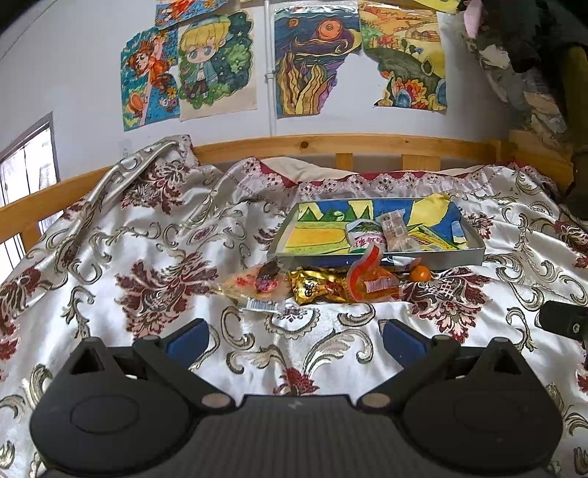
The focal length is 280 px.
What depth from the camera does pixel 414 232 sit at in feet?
1.552

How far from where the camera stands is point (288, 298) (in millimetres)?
359

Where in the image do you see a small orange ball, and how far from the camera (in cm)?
(420, 273), 36.4 cm

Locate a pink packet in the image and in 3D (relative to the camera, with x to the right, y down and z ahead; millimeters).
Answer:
(257, 285), at (-49, 37, 336)

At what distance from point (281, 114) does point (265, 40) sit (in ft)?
0.836

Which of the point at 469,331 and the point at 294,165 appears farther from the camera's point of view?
the point at 294,165

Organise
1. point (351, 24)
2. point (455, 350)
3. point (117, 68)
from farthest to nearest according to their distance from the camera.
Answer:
point (117, 68)
point (351, 24)
point (455, 350)

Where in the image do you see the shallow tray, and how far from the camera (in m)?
[474, 254], 0.354 m

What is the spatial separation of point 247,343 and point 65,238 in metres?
0.299

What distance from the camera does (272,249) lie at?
0.467m

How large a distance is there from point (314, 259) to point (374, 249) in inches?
4.90

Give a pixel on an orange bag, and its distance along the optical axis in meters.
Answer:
[375,281], 0.321 meters

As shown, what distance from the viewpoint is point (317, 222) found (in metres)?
0.598

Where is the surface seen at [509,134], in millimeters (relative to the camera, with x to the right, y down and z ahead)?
(694, -395, 615)

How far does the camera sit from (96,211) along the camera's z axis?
389 mm

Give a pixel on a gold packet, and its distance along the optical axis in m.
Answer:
(316, 289), 0.368 m

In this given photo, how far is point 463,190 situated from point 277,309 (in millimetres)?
581

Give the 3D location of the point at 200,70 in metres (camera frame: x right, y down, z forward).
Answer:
(-0.302, -0.581, 0.673)

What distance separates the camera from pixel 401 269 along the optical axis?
0.370 meters

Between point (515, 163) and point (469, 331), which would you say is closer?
point (469, 331)

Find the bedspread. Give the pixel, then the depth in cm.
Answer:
(154, 235), 46.1 cm

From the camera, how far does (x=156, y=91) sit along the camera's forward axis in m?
0.703

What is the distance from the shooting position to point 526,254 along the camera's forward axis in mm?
342
